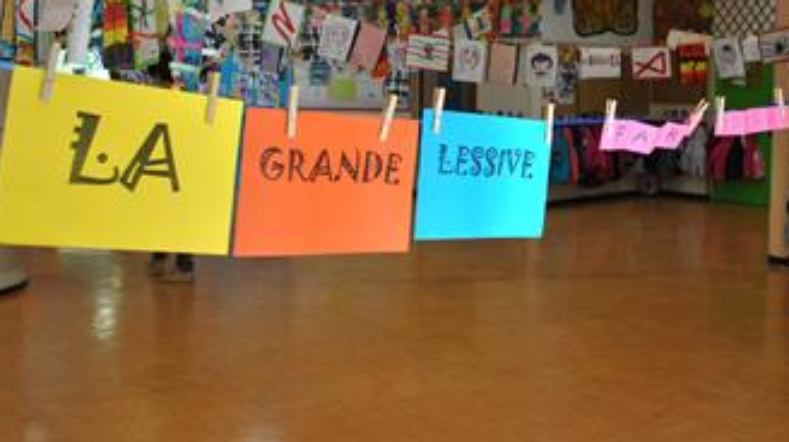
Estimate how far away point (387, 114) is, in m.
2.537
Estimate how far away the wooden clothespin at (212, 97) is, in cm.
225.3
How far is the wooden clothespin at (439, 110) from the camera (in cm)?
264.6
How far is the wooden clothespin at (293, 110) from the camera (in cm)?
238.4
